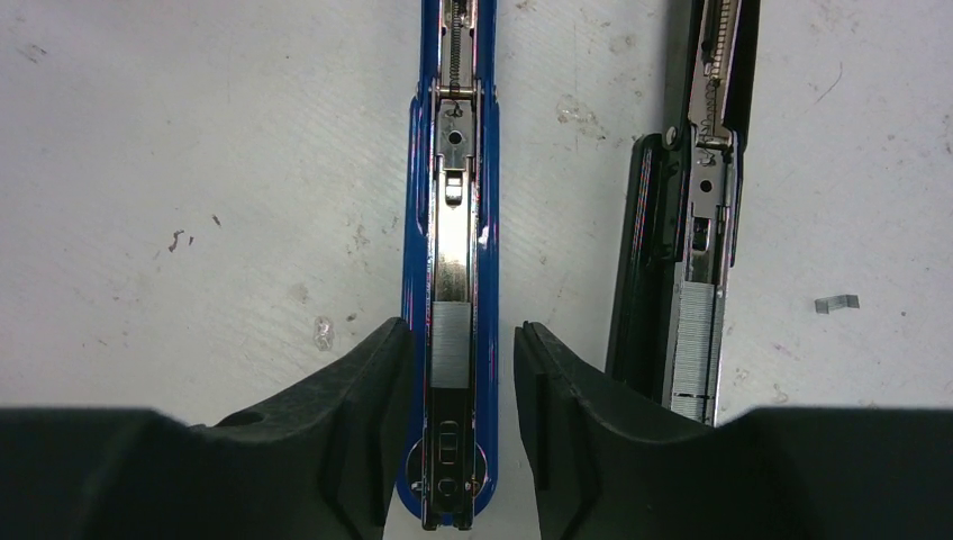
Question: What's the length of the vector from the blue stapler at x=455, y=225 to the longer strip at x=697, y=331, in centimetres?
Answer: Roughly 8.5 centimetres in a straight line.

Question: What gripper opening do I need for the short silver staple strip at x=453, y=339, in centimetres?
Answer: Close to 1.1 centimetres.

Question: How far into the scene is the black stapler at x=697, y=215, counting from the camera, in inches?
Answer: Roughly 6.2 inches from the viewpoint.

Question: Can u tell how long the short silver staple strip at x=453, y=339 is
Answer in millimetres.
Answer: Maybe 26 millimetres.

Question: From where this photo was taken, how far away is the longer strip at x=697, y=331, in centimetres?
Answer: 15.6 centimetres or so.

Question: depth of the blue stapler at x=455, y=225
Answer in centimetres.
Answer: That's 15.2 centimetres.

